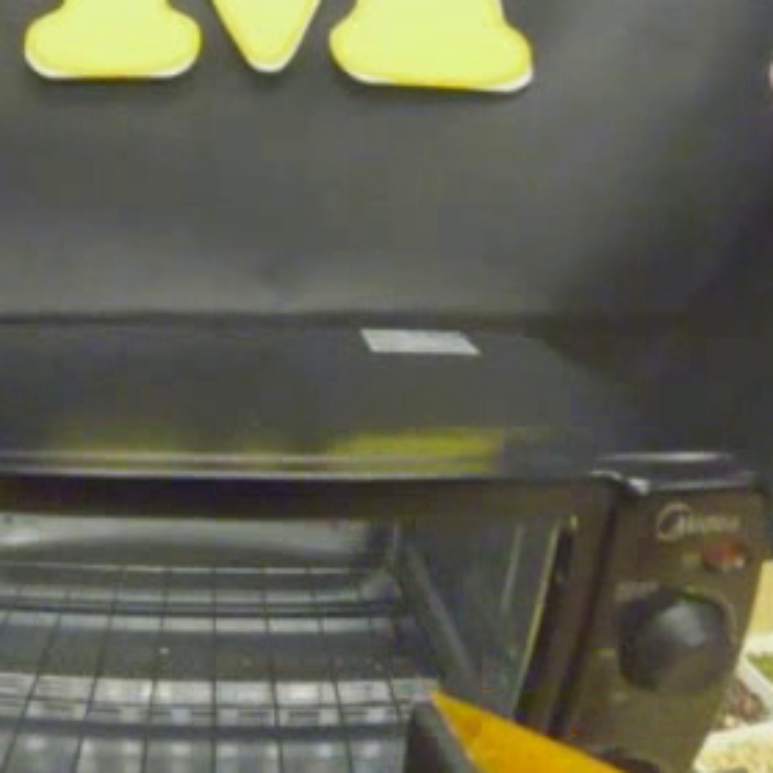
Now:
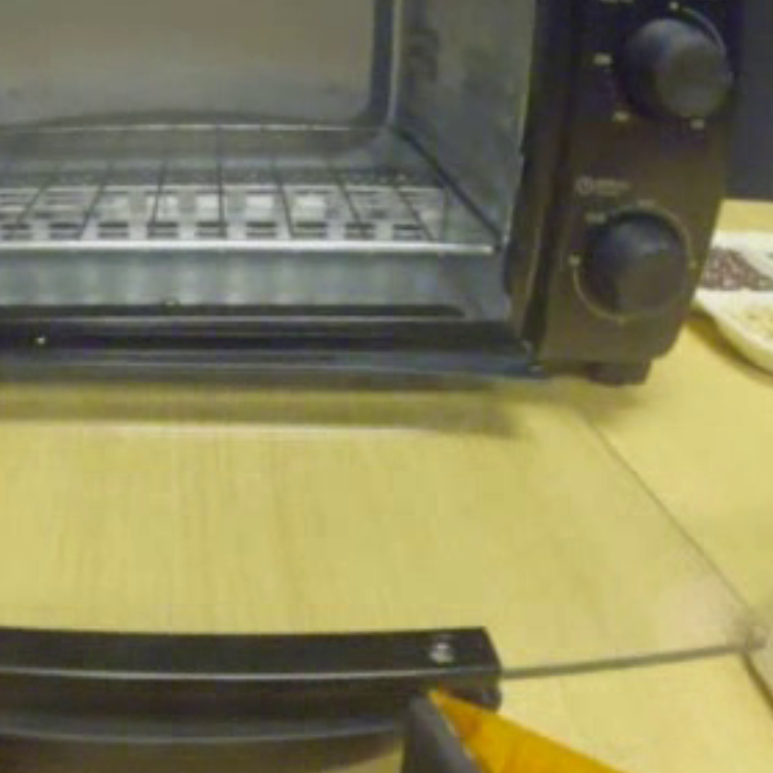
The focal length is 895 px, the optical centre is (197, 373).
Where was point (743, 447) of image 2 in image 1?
out of view
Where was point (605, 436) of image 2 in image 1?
out of view
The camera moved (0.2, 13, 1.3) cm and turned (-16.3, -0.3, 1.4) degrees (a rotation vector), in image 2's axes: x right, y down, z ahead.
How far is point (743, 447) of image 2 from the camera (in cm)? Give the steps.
Match in image 1: out of view, so can't triangulate
Depth ≈ 27.9 cm
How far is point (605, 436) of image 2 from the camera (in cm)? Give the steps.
Match in image 1: out of view, so can't triangulate
Depth ≈ 29.2 cm
